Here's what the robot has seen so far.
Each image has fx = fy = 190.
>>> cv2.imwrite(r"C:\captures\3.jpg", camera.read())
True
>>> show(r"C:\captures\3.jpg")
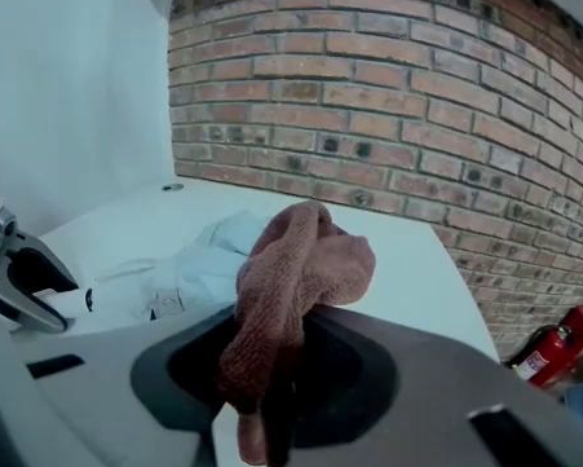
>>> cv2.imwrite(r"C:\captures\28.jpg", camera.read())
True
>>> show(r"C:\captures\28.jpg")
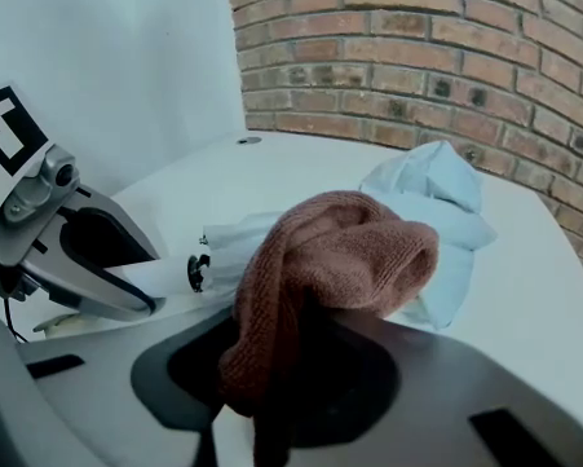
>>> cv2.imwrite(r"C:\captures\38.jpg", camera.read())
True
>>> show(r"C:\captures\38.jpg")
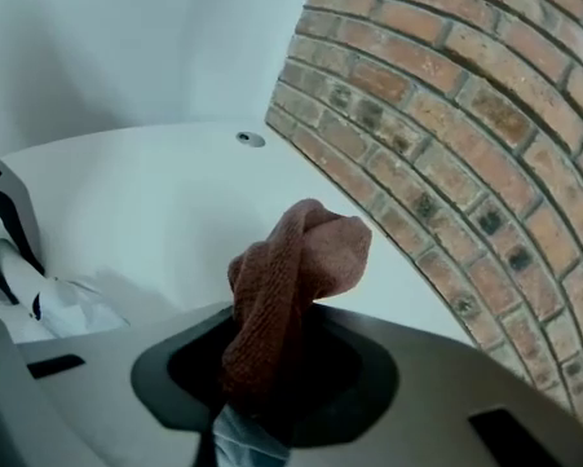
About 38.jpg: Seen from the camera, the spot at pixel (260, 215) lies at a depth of 28 cm.
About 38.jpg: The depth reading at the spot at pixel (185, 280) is 18 cm.
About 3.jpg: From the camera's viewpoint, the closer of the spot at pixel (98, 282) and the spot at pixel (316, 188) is the spot at pixel (98, 282).
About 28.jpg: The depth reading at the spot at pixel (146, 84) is 28 cm.
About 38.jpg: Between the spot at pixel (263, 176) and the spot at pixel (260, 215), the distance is 9 cm.
